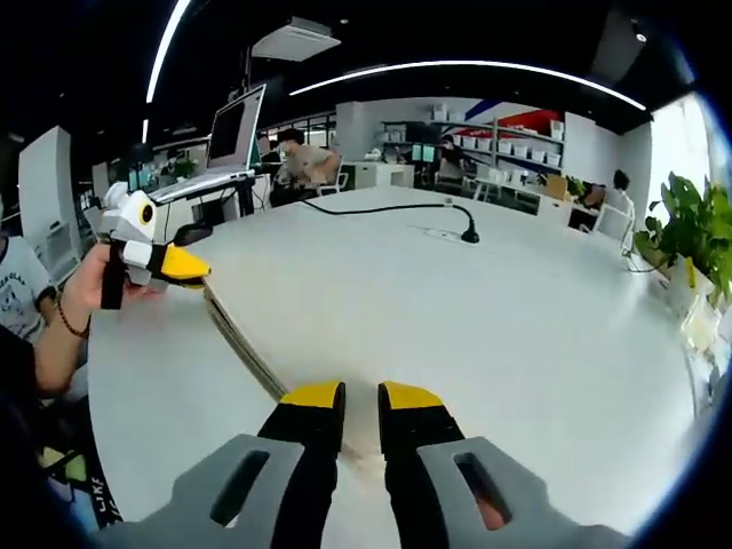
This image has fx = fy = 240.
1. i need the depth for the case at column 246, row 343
about 185 millimeters
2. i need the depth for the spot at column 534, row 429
about 111 millimeters
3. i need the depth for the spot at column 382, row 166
about 3261 millimeters
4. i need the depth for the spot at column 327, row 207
about 655 millimeters
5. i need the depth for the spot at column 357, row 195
about 847 millimeters
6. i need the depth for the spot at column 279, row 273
about 307 millimeters
